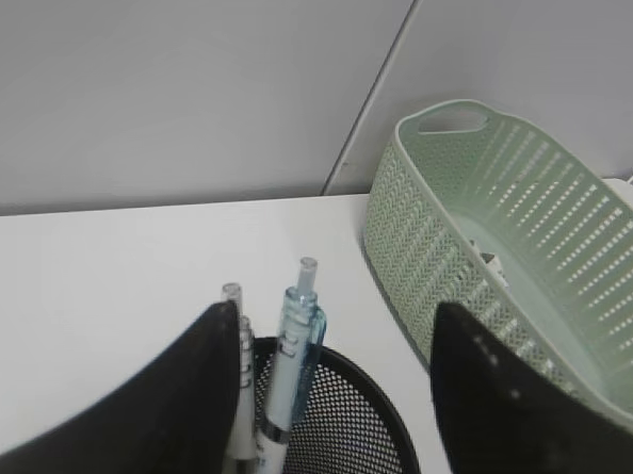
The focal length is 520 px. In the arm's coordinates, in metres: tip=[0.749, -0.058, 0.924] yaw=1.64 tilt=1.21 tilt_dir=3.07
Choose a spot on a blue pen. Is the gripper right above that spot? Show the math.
Blue pen: at (294, 350)
Where the gripper would land: (254, 450)
Error right in the picture ≈ 0.001 m
Error up in the picture ≈ 0.016 m
Picture right, in the arm's axes = (cos(yaw), sin(yaw)) = (cos(1.64), sin(1.64)) = (-0.069, 0.998)
Picture up, in the arm's axes = (-sin(yaw), cos(yaw)) = (-0.998, -0.069)
Move = error right × picture right + error up × picture up = 0.001 × (-0.069, 0.998) + 0.016 × (-0.998, -0.069) = (-0.016, 0.000) m
Goal = tip + move = (0.749, -0.058) + (-0.016, 0.000) = (0.733, -0.058) m
Distance to move = √((-0.016)² + 0.000²) = 0.016 m
Lined up (within 0.02 m)? 0.016 < 0.02, so yes
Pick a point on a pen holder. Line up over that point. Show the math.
Pen holder: at (379, 415)
Where the gripper would land: (254, 450)
Error right in the picture ≈ 0.039 m
Error up in the picture ≈ 0.013 m
Picture right, in the arm's axes = (cos(yaw), sin(yaw)) = (cos(1.64), sin(1.64)) = (-0.069, 0.998)
Picture up, in the arm's axes = (-sin(yaw), cos(yaw)) = (-0.998, -0.069)
Move = error right × picture right + error up × picture up = 0.039 × (-0.069, 0.998) + 0.013 × (-0.998, -0.069) = (-0.016, 0.038) m
Goal = tip + move = (0.749, -0.058) + (-0.016, 0.038) = (0.733, -0.020) m
Distance to move = √((-0.016)² + 0.038²) = 0.041 m
Already lined up (within 0.02 m)? 0.041 ≥ 0.02, so no
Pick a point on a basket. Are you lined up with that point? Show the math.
Basket: at (485, 218)
Where the gripper would land: (254, 450)
Error right in the picture ≈ 0.182 m
Error up in the picture ≈ 0.229 m
Picture right, in the arm's axes = (cos(yaw), sin(yaw)) = (cos(1.64), sin(1.64)) = (-0.069, 0.998)
Picture up, in the arm's axes = (-sin(yaw), cos(yaw)) = (-0.998, -0.069)
Move = error right × picture right + error up × picture up = 0.182 × (-0.069, 0.998) + 0.229 × (-0.998, -0.069) = (-0.241, 0.166) m
Goal = tip + move = (0.749, -0.058) + (-0.241, 0.166) = (0.508, 0.108) m
Distance to move = √((-0.241)² + 0.166²) = 0.293 m
Lined up (within 0.02 m)? 0.293 ≥ 0.02, so no
